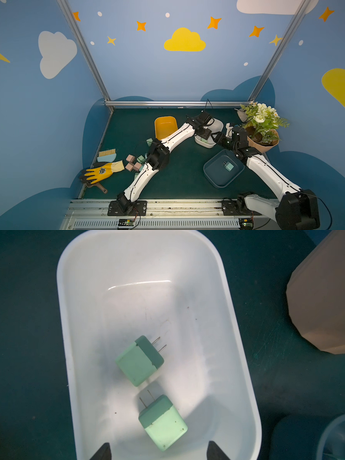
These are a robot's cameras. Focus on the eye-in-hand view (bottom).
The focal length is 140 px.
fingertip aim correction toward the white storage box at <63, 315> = 8.3cm to the left, then 6.7cm up
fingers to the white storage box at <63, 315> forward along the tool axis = 6.2cm
